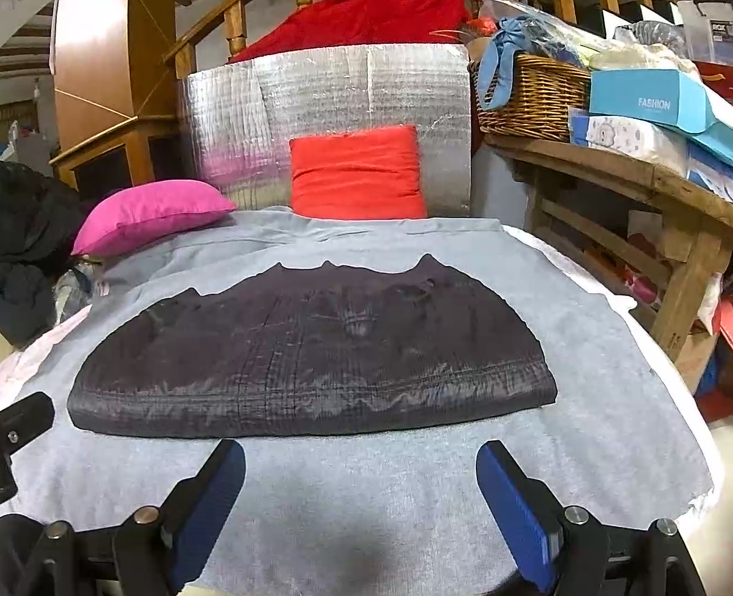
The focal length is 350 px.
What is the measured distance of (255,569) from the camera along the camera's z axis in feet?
0.644

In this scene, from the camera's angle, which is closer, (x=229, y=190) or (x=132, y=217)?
(x=132, y=217)

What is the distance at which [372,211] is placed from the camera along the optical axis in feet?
3.211

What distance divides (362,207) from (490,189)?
527mm

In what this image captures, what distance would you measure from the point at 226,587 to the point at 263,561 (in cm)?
3.9

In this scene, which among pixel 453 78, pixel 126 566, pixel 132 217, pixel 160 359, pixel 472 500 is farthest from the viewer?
pixel 453 78

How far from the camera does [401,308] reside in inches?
15.91

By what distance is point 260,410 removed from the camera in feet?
0.947

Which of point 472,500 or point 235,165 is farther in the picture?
point 235,165

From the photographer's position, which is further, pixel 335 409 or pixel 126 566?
pixel 335 409

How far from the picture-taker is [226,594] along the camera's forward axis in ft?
0.573

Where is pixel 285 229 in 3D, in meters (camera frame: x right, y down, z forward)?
(-0.199, -0.171, 0.842)

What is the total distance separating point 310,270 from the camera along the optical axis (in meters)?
0.568

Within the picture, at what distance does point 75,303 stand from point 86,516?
617 millimetres

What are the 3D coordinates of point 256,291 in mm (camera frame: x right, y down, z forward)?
(-160, -11, 495)

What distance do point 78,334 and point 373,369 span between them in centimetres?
65.3

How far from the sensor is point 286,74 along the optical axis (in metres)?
0.960

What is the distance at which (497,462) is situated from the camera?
0.096 meters

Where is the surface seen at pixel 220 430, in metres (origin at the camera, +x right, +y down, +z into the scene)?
(-0.139, 0.123, 0.294)

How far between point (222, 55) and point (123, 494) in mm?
1344

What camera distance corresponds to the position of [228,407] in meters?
0.288

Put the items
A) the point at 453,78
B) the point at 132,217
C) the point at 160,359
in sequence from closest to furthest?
the point at 160,359
the point at 132,217
the point at 453,78

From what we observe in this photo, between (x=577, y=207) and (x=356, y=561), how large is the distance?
1.181m
